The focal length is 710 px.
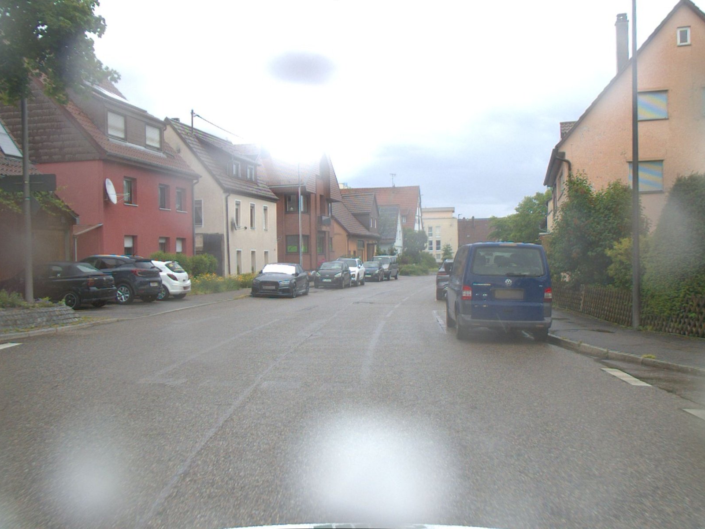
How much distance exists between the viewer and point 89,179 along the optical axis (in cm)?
2844

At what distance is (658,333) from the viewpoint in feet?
48.7

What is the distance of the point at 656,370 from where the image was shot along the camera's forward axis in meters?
11.0

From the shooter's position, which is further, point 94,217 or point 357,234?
point 357,234

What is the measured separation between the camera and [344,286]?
4029 centimetres

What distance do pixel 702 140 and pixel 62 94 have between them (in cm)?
2292

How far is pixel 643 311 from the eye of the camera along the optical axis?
15.8 metres

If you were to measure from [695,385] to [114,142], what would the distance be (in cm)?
2604

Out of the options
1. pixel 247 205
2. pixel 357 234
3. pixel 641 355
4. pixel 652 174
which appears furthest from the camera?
pixel 357 234

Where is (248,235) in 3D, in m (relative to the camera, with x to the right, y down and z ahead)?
(-6.37, -1.71, 43.50)

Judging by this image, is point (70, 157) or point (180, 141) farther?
point (180, 141)

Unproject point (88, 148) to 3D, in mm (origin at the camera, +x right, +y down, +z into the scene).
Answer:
(-10627, -4456, 28374)

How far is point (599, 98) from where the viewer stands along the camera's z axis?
27.7 m

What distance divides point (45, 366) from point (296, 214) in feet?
147

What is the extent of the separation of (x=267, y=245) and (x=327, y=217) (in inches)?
577

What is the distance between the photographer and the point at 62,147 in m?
28.6

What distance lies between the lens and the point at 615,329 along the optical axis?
52.7 feet

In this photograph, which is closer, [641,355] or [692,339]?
[641,355]

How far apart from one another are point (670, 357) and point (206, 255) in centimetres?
3148

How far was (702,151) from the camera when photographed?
2710 centimetres

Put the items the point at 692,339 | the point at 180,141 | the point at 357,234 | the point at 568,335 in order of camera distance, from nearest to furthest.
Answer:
1. the point at 692,339
2. the point at 568,335
3. the point at 180,141
4. the point at 357,234

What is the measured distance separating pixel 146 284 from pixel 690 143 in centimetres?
2059

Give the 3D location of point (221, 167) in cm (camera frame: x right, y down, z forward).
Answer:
(-786, -553, 4245)
